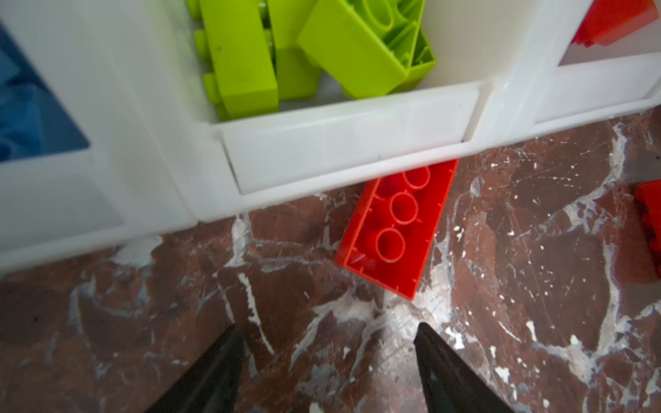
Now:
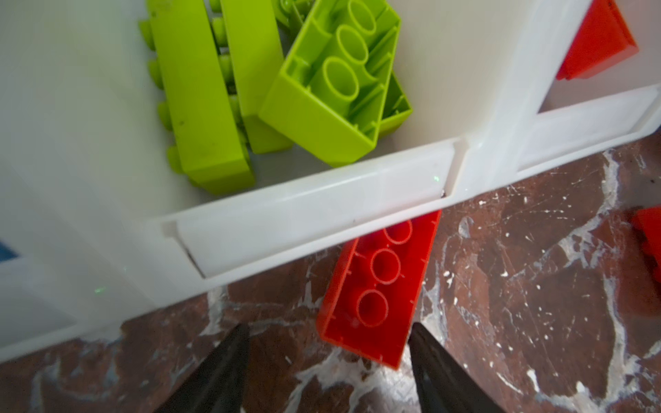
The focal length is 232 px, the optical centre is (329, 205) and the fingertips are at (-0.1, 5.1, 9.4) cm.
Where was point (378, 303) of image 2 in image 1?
[396, 241]
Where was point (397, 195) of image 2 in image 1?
[422, 133]
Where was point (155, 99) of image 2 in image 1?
[193, 27]
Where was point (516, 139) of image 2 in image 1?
[536, 89]
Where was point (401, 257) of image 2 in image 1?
[419, 202]
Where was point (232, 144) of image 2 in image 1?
[267, 73]
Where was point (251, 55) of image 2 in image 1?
out of view
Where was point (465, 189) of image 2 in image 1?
[485, 136]
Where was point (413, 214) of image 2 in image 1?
[433, 157]
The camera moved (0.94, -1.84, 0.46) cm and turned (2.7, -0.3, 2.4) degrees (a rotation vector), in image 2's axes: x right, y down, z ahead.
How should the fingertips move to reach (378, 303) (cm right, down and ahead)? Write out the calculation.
In image 1: (396, 241)
Lens distortion: small
With the camera's turn undone = (396, 241) rotated by (-2.7, 0.3, -2.4) degrees = (400, 249)
Shift in y = 249 − 303 = -54 px
Pixels from centre = 249 − 205 = 44 px
Depth = (focal length × move down − pixels from centre × move ahead) ÷ shift = (232 × (-1.84) − 44 × 0.46) ÷ (-54) = (-426.88 − 20.24) ÷ (-54) = -447.12 ÷ (-54) = 8.3 cm
Right of the camera ≈ 1.8 cm
Down from the camera ≈ 3.3 cm
Offset = (right, down, depth) − fingertips = (1.8, 3.3, 8.3) − (-0.1, 5.1, 9.4) = (1.9, -1.8, -1.1) cm
Would the fingertips close on that exact spot? no
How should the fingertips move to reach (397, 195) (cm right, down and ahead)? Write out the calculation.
In image 1: (422, 133)
Lens distortion: small
With the camera's turn undone = (422, 133) rotated by (-2.7, 0.3, -2.4) degrees = (419, 141)
Shift in y = 141 − 195 = -54 px
Pixels from centre = 141 − 205 = -64 px
Depth = (focal length × move down − pixels from centre × move ahead) ÷ shift = (232 × (-1.84) − (-64) × 0.46) ÷ (-54) = (-426.88 − (-29.44)) ÷ (-54) = -397.44 ÷ (-54) = 7.4 cm
Right of the camera = (x − centre x) × depth ÷ focal length = (397 − 329) × 7.4 ÷ 232 = 2.2 cm
Down from the camera = (y − centre y) × depth ÷ focal length = (195 − 205) × 7.4 ÷ 232 = -0.3 cm
Offset = (right, down, depth) − fingertips = (2.2, -0.3, 7.4) − (-0.1, 5.1, 9.4) = (2.3, -5.4, -2.0) cm
Would the fingertips close on that exact spot? no
